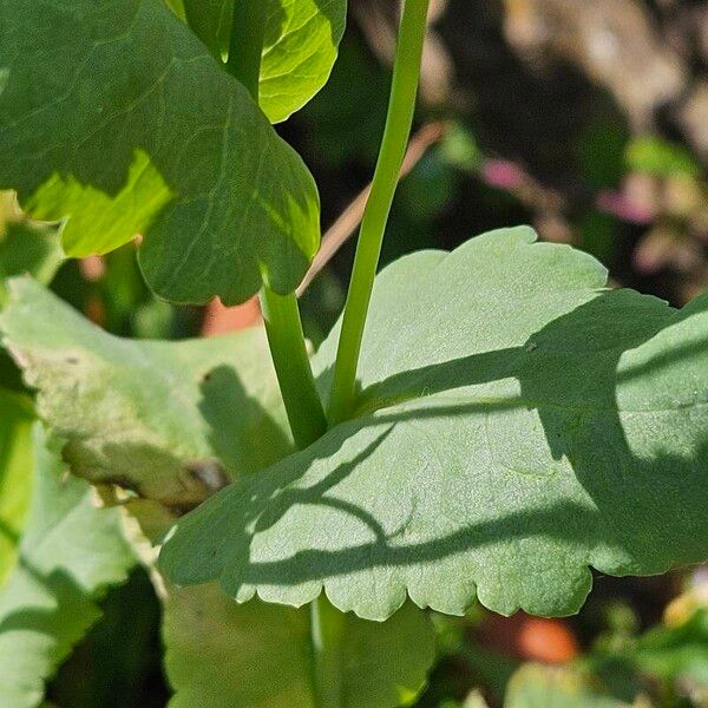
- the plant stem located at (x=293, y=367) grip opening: 6 mm
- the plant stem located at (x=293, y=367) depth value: 337 mm
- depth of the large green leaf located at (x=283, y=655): 375 mm
